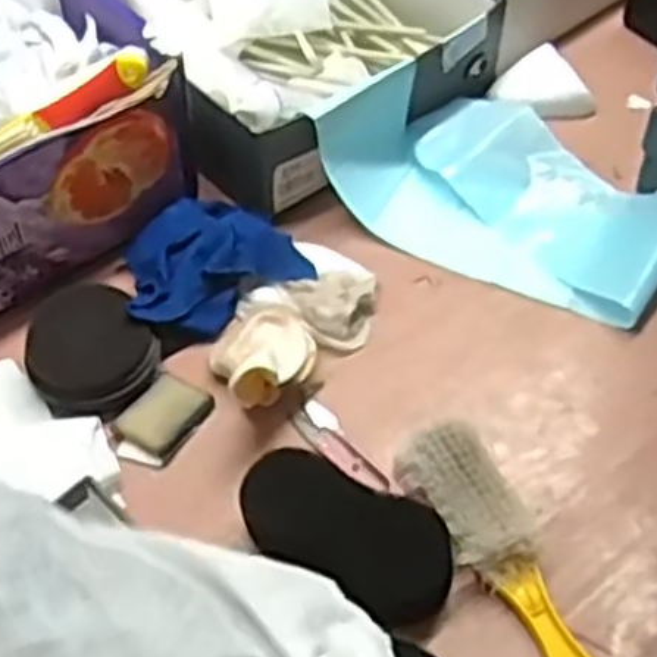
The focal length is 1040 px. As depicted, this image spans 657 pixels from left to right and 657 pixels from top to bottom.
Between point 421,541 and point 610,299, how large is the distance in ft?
0.775

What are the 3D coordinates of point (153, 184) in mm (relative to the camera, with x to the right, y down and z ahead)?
(-131, -108, 764)

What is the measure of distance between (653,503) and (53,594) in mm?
425

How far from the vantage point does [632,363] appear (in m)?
0.730

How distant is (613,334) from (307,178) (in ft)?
0.808

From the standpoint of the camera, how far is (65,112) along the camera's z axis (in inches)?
27.20

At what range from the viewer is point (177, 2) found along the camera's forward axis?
3.011 ft

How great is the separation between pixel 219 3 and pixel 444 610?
55.2 centimetres

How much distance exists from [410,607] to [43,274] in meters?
0.351

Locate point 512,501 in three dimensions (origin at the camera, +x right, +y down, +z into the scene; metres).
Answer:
(0.105, 0.100, 0.629)

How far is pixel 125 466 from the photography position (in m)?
0.678

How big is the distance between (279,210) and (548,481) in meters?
0.285

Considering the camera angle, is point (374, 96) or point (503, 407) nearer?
point (503, 407)

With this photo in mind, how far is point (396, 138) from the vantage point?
83.4cm

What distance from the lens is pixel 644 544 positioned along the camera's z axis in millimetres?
650

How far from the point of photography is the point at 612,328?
743mm

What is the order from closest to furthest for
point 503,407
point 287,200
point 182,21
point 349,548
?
point 349,548
point 503,407
point 287,200
point 182,21

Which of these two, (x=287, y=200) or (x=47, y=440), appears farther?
(x=287, y=200)

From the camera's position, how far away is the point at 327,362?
73.4 cm

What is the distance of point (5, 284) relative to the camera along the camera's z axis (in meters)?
0.734

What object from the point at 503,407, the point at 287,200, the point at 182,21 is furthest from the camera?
the point at 182,21

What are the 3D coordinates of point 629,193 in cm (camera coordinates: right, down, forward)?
(22.7, -10.4, 81.2)
